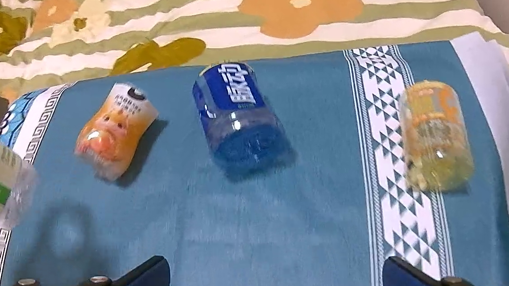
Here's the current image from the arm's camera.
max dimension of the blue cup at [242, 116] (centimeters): 10.5
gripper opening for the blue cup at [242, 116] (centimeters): 5.9
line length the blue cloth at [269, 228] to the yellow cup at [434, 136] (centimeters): 15.2
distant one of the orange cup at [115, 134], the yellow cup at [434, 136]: orange cup
